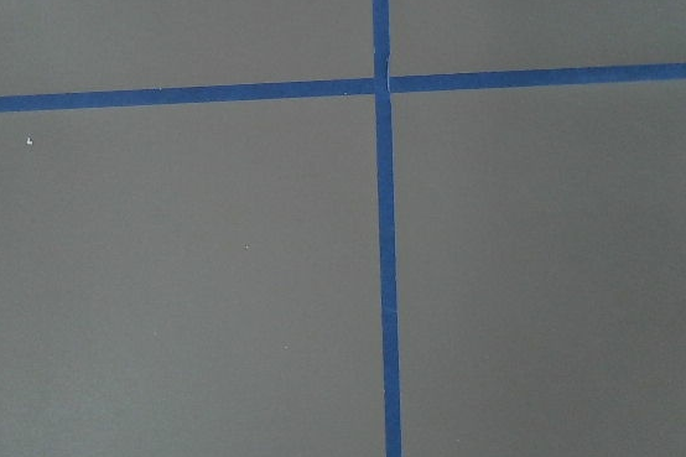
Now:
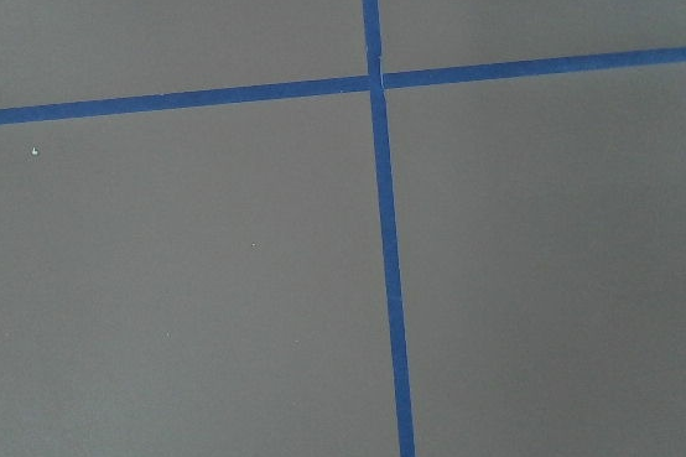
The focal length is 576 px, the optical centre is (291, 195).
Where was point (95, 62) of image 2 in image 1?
[94, 53]
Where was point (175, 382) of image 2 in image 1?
[162, 382]
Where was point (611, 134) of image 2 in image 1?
[627, 151]
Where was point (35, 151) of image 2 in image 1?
[29, 141]
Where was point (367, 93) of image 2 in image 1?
[372, 96]
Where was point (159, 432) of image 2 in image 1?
[144, 432]
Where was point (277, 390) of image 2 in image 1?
[265, 397]
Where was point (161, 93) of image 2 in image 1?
[160, 87]
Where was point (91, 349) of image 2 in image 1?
[79, 344]
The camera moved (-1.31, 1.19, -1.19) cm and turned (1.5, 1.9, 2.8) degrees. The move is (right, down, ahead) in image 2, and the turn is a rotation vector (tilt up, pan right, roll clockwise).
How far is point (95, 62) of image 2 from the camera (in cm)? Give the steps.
In image 1: (94, 53)
Lens distortion: small
Corrected for the turn = (94, 53) rotated by (-1.5, -1.9, -2.8) degrees = (67, 78)
Shift in x = 67 - 95 = -28 px
Pixels from centre = 67 - 291 = -224 px
Depth = (focal length · move right - pixels from centre · move ahead) / shift = (576 · (-1.31) - (-224) · (-1.19)) / (-28) = (-754.56 - 266.56) / (-28) = -1021.12 / (-28) = 36.5 cm
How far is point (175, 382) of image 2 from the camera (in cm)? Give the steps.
In image 1: (162, 382)
Lens distortion: small
Corrected for the turn = (162, 382) rotated by (-1.5, -1.9, -2.8) degrees = (150, 407)
Shift in x = 150 - 175 = -25 px
Pixels from centre = 150 - 291 = -141 px
Depth = (focal length · move right - pixels from centre · move ahead) / shift = (576 · (-1.31) - (-141) · (-1.19)) / (-25) = (-754.56 - 167.79) / (-25) = -922.35 / (-25) = 36.9 cm
